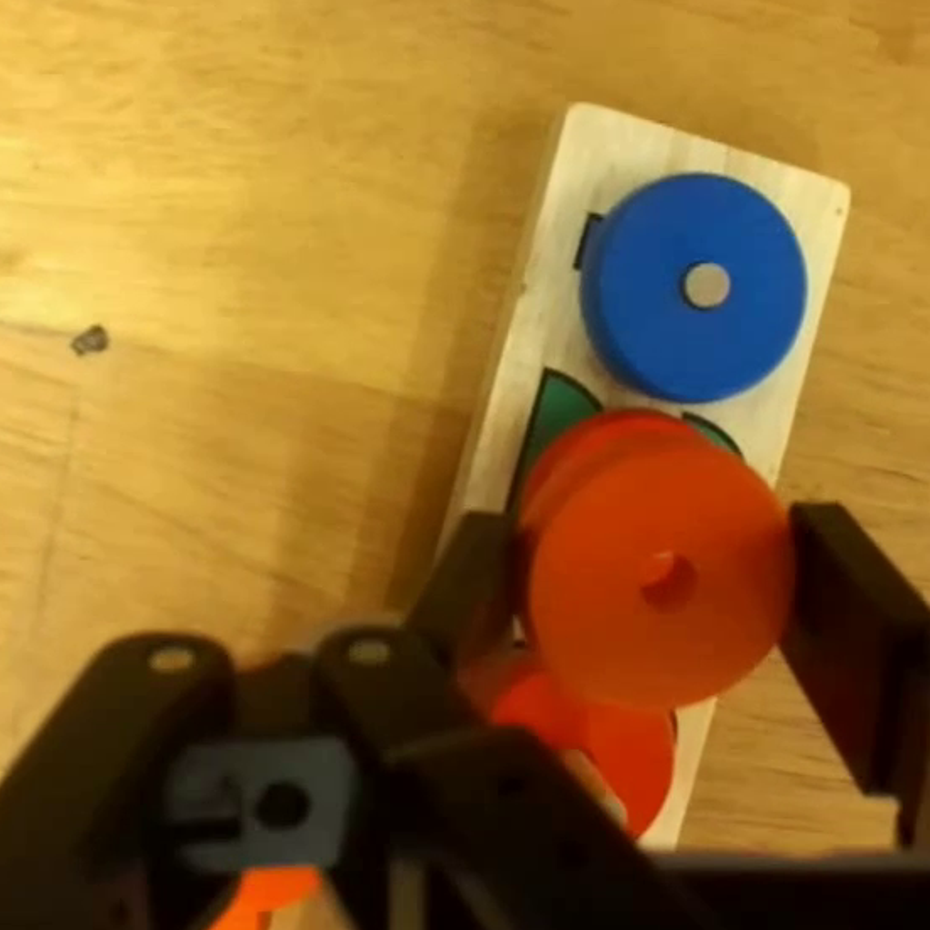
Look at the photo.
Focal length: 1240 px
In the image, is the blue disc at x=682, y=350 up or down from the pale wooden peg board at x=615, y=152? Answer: down
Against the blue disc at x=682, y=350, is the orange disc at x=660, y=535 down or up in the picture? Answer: down
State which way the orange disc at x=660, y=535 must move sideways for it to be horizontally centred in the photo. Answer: left
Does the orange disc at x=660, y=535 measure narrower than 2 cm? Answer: No
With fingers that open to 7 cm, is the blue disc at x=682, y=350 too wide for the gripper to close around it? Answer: No
